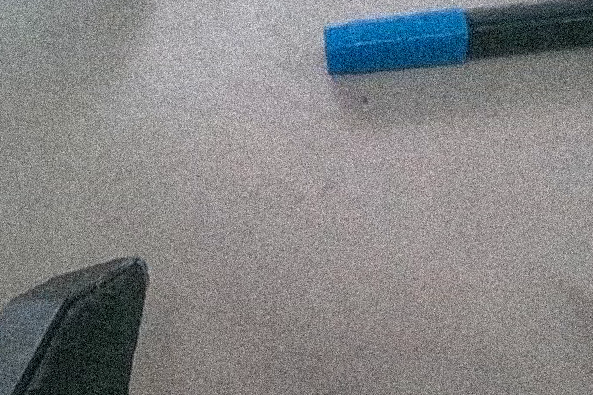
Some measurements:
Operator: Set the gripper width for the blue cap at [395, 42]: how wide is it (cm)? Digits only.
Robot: 1.2
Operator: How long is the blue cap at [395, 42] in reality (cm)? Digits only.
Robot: 3.2
